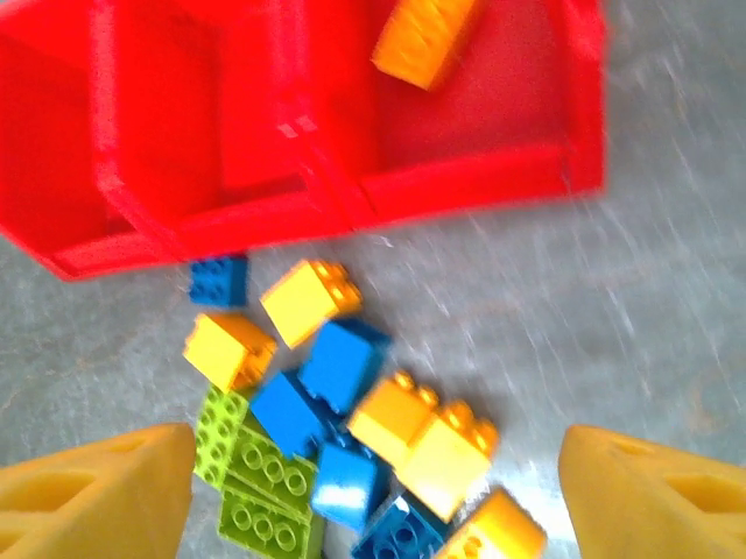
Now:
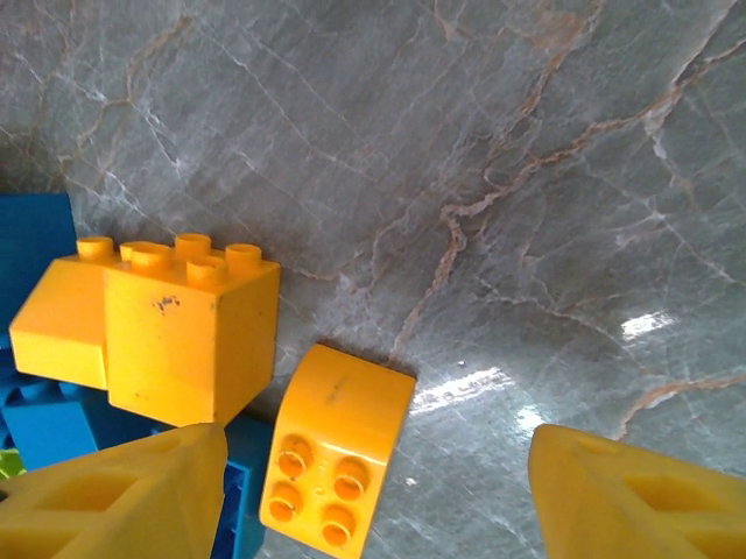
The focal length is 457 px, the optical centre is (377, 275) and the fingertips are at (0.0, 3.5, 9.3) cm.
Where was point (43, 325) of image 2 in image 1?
[378, 416]
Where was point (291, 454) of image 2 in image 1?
[468, 545]
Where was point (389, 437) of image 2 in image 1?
[526, 555]
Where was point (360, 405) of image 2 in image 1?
[516, 534]
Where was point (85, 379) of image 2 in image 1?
[386, 454]
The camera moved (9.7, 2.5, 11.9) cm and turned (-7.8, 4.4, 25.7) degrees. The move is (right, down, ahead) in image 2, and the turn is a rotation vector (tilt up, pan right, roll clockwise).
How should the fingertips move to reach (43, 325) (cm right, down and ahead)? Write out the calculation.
Match in image 1: (378, 416)
Lens distortion: small
Corrected for the turn = (378, 416) rotated by (7.8, -4.4, -25.7) degrees = (390, 346)
Shift in x = 390 - 43 = 347 px
Pixels from centre = 390 - 377 = 13 px
Depth = (focal length * move right - pixels from centre * move ahead) / shift = (457 * 9.7 - 13 * 11.9) / 347 = (4432.9 - 154.7) / 347 = 4278.2 / 347 = 12.3 cm
Right of the camera = (x - centre x) * depth / focal length = (43 - 377) * 12.3 / 457 = -9.0 cm
Down from the camera = (y - centre y) * depth / focal length = (325 - 275) * 12.3 / 457 = 1.3 cm
Offset = (right, down, depth) - fingertips = (-9.0, 1.3, 12.3) - (0.0, 3.5, 9.3) = (-9.0, -2.2, 3.0) cm
If I closed now, would that point be between the fingertips? no
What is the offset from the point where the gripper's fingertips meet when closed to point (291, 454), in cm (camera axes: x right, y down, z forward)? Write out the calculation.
Match in image 1: (468, 545)
Lens distortion: small
Corrected for the turn = (468, 545) rotated by (7.8, -4.4, -25.7) degrees = (515, 412)
Shift in x = 515 - 291 = 224 px
Pixels from centre = 515 - 377 = 138 px
Depth = (focal length * move right - pixels from centre * move ahead) / shift = (457 * 9.7 - 138 * 11.9) / 224 = (4432.9 - 1642.2) / 224 = 2790.7 / 224 = 12.5 cm
Right of the camera = (x - centre x) * depth / focal length = (291 - 377) * 12.5 / 457 = -2.4 cm
Down from the camera = (y - centre y) * depth / focal length = (454 - 275) * 12.5 / 457 = 4.9 cm
Offset = (right, down, depth) - fingertips = (-2.4, 4.9, 12.5) - (0.0, 3.5, 9.3) = (-2.4, 1.4, 3.2) cm
If I closed now, would that point be between the fingertips? no
